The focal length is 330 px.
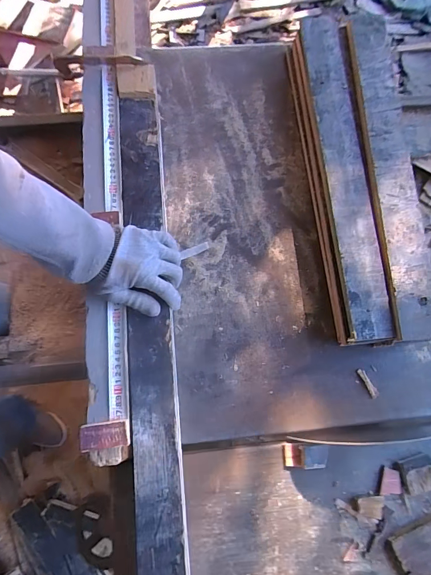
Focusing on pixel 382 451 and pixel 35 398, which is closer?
pixel 382 451

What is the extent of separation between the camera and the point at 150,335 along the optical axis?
0.480 meters

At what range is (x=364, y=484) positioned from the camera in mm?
503

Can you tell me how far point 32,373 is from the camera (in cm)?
56.2

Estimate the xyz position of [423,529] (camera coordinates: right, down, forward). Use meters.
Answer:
(0.301, 0.349, 0.483)

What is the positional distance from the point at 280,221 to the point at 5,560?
1329 mm

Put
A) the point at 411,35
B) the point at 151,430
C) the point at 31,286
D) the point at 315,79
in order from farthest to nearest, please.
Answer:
1. the point at 411,35
2. the point at 31,286
3. the point at 315,79
4. the point at 151,430

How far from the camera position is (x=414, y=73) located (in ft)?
4.817

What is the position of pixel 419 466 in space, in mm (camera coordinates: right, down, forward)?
(304, 268, 499)

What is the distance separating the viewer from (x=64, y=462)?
3.685 ft

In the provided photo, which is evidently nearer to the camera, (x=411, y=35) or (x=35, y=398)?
(x=35, y=398)

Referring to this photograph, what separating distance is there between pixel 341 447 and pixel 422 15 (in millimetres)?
1957

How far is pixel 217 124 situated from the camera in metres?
0.615

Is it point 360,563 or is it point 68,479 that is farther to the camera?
point 68,479

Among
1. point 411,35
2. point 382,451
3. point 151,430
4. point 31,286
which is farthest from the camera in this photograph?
point 411,35

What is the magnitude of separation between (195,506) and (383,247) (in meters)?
0.477

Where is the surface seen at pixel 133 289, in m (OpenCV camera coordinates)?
(-0.116, 0.003, 0.469)

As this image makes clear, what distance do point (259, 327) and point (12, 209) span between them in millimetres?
373

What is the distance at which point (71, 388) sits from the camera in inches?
45.48

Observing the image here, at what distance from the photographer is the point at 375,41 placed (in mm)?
567

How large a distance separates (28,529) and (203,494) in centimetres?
91.7

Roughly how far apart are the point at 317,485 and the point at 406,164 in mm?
515

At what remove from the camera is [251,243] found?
0.573 m
